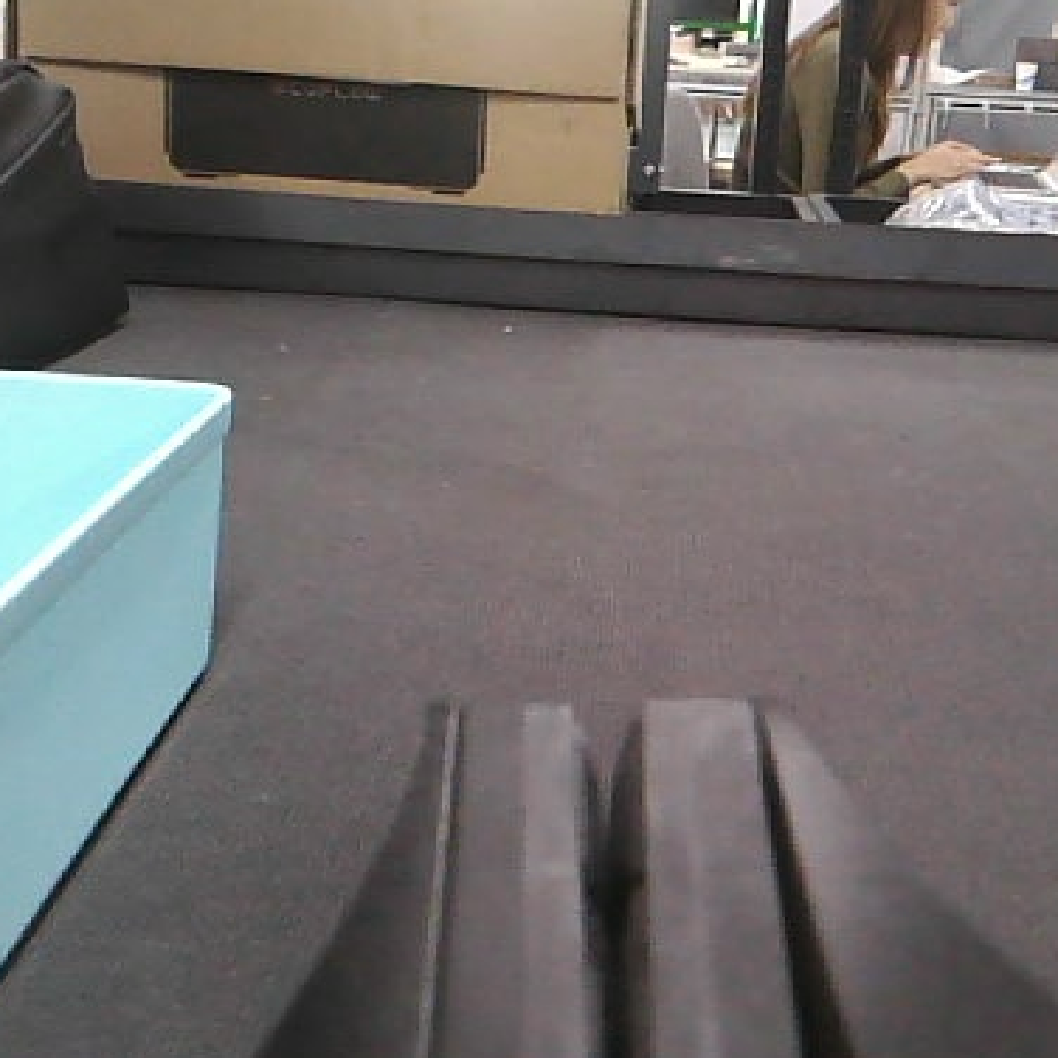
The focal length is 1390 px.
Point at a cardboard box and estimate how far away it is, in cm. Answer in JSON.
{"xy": [423, 52], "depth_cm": 106.5}
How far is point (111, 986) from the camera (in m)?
0.341
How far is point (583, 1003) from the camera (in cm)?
7.7
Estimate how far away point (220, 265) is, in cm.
108.5
